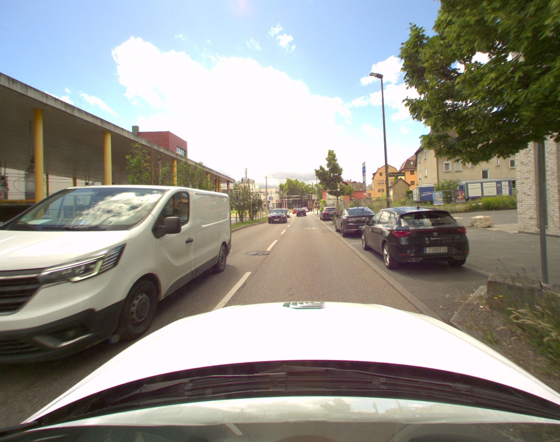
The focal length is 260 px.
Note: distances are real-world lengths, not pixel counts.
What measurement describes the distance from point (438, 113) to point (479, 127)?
474mm

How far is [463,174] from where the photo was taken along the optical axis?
115 feet

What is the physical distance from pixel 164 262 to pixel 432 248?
5036 mm

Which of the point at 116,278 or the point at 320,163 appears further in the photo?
the point at 320,163

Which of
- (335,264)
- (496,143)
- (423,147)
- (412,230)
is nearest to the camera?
(496,143)

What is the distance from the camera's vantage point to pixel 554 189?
8.26 m

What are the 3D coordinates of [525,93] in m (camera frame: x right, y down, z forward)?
(1.93, -0.98, 1.80)

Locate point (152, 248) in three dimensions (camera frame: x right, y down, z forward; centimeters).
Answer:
(-164, 35, 351)

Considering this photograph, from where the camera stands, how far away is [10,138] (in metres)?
13.1

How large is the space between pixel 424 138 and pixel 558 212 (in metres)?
9.04

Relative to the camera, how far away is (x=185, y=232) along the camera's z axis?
439 centimetres

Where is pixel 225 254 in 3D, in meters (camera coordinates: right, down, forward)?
(-1.34, 0.82, 6.61)

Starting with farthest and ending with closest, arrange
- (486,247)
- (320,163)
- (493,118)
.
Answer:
(320,163) → (486,247) → (493,118)

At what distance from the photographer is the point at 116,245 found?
123 inches

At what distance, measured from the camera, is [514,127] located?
2.47m

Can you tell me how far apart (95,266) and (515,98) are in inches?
171

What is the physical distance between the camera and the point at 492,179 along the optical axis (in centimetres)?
3125

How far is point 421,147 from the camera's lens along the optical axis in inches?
142

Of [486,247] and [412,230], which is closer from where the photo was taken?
[412,230]

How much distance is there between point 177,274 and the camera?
13.6 feet

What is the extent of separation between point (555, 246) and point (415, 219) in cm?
560

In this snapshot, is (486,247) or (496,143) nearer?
(496,143)

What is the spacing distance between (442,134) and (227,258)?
5423 millimetres
